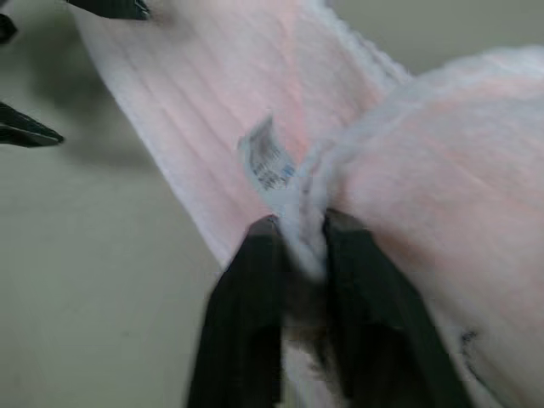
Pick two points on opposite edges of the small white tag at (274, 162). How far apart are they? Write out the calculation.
Actual span ≈ 1.5 cm
Edge pixels: (248, 175), (289, 156)
Span in pixels = √((289 − 248)² + (175 − 156)²) = 45 px
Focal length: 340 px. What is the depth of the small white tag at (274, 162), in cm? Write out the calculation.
Depth = focal length × actual span / span in pixels = 340 × 1.5 / 45 = 11.3 cm
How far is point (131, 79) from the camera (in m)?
0.174
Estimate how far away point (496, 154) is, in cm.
8.3
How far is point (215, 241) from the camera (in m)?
0.117
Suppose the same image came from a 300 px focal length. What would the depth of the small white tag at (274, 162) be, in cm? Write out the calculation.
Depth = focal length × actual span / span in pixels = 300 × 1.5 / 45 = 10.0 cm
